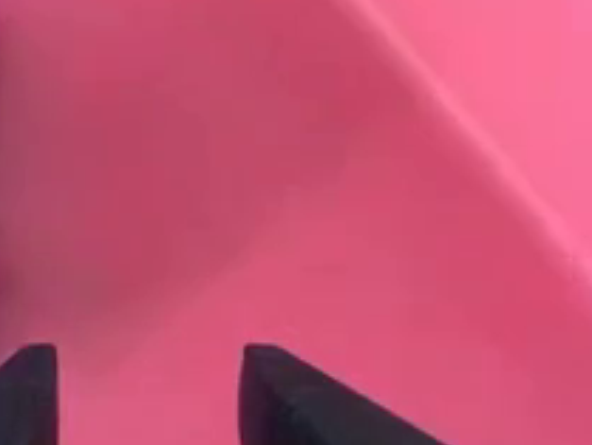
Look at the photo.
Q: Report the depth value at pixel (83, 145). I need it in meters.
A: 0.156 m.
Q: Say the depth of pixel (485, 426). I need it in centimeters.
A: 17.9 cm.
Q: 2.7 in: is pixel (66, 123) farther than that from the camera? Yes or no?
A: Yes.
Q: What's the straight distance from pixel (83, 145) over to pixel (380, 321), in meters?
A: 0.062 m.
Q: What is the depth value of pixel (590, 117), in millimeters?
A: 176 mm.
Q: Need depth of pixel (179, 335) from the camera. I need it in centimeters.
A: 16.3 cm.
